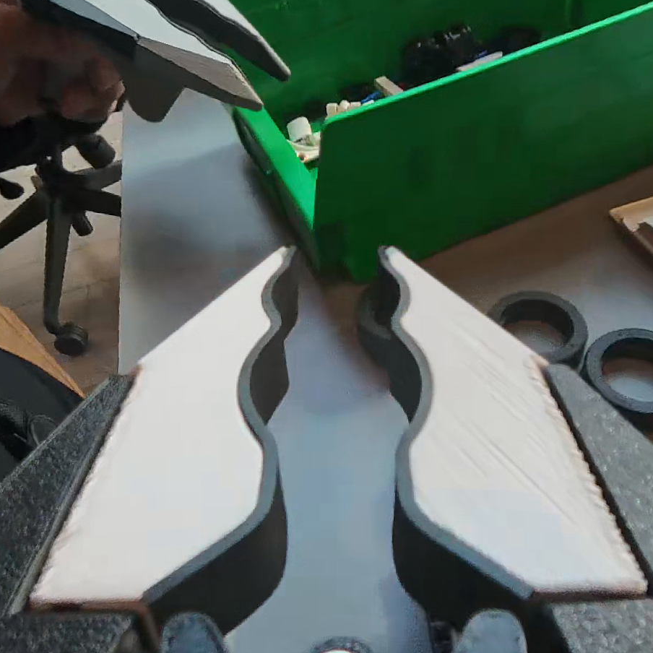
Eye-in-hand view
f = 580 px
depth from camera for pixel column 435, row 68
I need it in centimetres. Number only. 41.3
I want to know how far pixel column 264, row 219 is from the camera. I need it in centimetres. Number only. 35.6
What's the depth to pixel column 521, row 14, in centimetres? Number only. 43.7
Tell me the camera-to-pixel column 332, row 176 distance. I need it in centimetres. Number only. 24.5
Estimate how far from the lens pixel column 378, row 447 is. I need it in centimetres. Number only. 24.2
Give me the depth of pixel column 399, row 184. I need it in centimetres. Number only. 26.2
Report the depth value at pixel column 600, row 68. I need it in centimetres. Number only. 25.5
